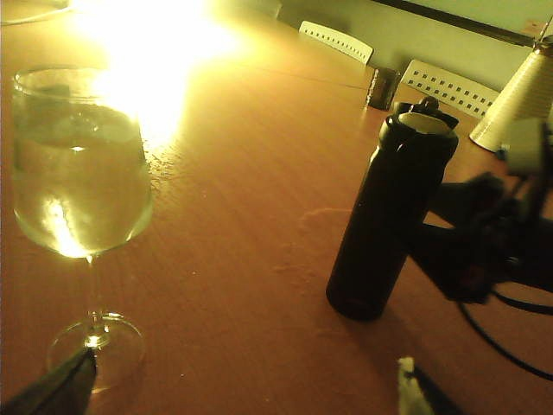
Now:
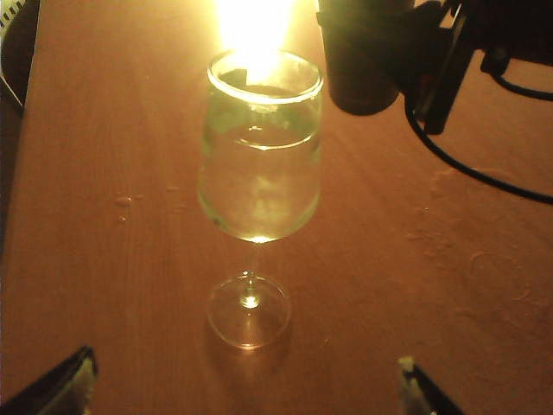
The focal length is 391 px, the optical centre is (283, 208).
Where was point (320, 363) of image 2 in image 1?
[173, 398]
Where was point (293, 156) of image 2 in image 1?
[106, 158]
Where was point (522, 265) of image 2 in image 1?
hidden
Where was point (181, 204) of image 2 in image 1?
[32, 250]
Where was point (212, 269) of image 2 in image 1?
[59, 313]
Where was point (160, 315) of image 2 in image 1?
out of view
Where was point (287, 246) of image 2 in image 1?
[150, 285]
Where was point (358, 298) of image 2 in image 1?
[221, 329]
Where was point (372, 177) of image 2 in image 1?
[245, 219]
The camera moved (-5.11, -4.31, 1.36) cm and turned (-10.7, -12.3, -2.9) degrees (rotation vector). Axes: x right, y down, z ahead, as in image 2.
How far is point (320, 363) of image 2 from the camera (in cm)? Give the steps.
In image 1: (173, 398)
Lens distortion: small
Corrected for the turn = (173, 398) rotated by (10.7, 12.3, 2.9) degrees = (257, 306)
Parallax in x = 257 − 320 = -63 px
Pixels from centre = 257 − 283 = -26 px
Depth = (focal length × move right − pixels from centre × move ahead) ÷ parallax = (391 × (-5.11) − (-26) × 1.36) ÷ (-63) = (-1998.01 − (-35.36)) ÷ (-63) = -1962.65 ÷ (-63) = 31.2 cm
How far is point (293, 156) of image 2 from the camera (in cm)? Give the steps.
In image 1: (106, 158)
Lens distortion: small
Corrected for the turn = (106, 158) rotated by (10.7, 12.3, 2.9) degrees = (199, 80)
Parallax in x = 199 − 293 = -94 px
Pixels from centre = 199 − 283 = -84 px
Depth = (focal length × move right − pixels from centre × move ahead) ÷ parallax = (391 × (-5.11) − (-84) × 1.36) ÷ (-94) = (-1998.01 − (-114.24)) ÷ (-94) = -1883.77 ÷ (-94) = 20.0 cm
